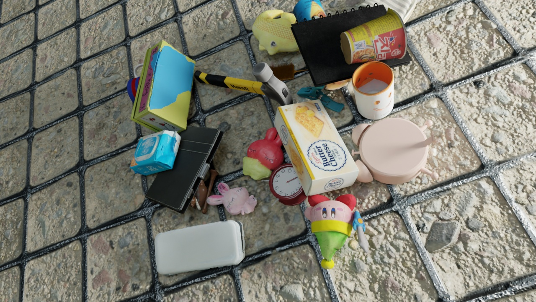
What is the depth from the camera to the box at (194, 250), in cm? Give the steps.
Edge pixels: (155, 254), (244, 240)
Physical size parallel to the image plane ≈ 19.5 cm
Apparent size = √((244 − 155)² + (254 − 240)²) = 90 px
Focal length ≈ 380 px
Distance = focal length × physical size / apparent size = 380 × 19.5 / 90 = 82.3 cm
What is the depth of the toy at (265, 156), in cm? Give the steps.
Edge pixels: (280, 137), (243, 174)
Physical size parallel to the image plane ≈ 11.7 cm
Apparent size = √((280 − 243)² + (174 − 137)²) = 52 px
Distance = focal length × physical size / apparent size = 380 × 11.7 / 52 = 85.5 cm
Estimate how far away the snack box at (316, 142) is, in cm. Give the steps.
Edge pixels: (295, 103), (335, 190)
Physical size parallel to the image plane ≈ 20.0 cm
Apparent size = √((335 − 295)² + (190 − 103)²) = 96 px
Distance = focal length × physical size / apparent size = 380 × 20.0 / 96 = 79.2 cm
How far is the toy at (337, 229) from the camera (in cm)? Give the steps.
Edge pixels: (310, 195), (333, 267)
Physical size parallel to the image plane ≈ 14.6 cm
Apparent size = √((333 − 310)² + (267 − 195)²) = 76 px
Distance = focal length × physical size / apparent size = 380 × 14.6 / 76 = 73.0 cm
